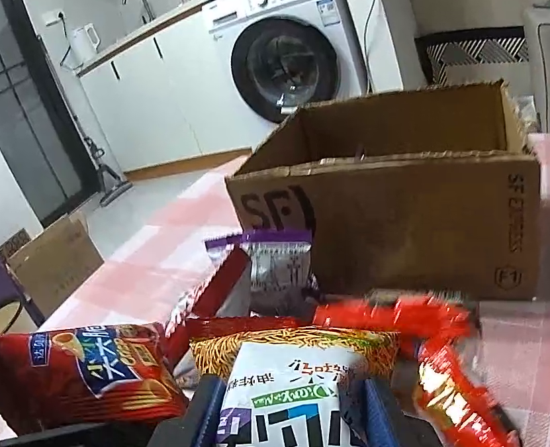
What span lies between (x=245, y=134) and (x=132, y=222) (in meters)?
0.84

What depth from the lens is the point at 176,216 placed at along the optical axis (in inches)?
23.57

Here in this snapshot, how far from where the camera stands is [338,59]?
175.9 centimetres

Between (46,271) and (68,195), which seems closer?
(46,271)

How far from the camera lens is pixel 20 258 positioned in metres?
1.37

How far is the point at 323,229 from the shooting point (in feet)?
0.95

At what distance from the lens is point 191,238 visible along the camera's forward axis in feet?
1.66

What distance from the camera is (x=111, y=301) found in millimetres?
445

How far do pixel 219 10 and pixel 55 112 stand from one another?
1.55m

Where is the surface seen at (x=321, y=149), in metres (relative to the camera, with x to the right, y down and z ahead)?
(0.051, -0.082, 0.439)

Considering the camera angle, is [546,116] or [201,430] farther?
[546,116]

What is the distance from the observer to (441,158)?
223 millimetres

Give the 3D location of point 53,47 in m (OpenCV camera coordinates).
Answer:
(-1.629, -1.366, 2.494)

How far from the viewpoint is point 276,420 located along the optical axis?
3.32 inches

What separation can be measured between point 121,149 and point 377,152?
9.544 ft

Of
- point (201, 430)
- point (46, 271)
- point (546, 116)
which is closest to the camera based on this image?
point (201, 430)

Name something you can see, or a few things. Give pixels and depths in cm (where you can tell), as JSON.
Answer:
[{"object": "purple-topped packet", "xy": [275, 259], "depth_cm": 26.9}, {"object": "red wrapper", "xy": [460, 398]}, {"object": "cardboard box", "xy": [407, 226], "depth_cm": 25.8}, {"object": "white noodle snack bag", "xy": [294, 425], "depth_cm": 8.2}]

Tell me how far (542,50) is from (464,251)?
1.32 metres
